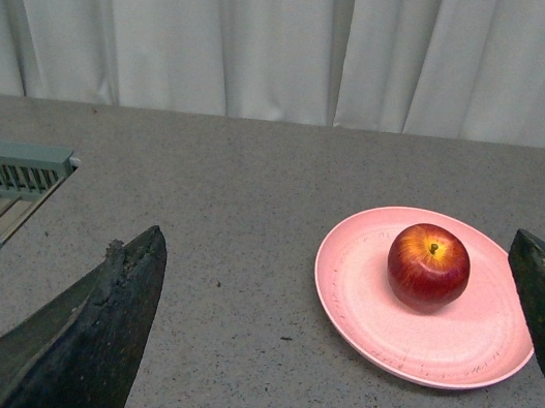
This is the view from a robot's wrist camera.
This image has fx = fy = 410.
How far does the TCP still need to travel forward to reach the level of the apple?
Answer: 8.0 inches
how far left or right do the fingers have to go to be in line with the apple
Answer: 4.4 inches to the right
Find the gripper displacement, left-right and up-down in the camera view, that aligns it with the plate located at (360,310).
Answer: 2.1 inches to the right and 10.4 inches down
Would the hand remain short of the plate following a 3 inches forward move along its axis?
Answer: yes
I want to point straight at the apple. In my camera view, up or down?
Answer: down
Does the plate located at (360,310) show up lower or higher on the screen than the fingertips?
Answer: lower
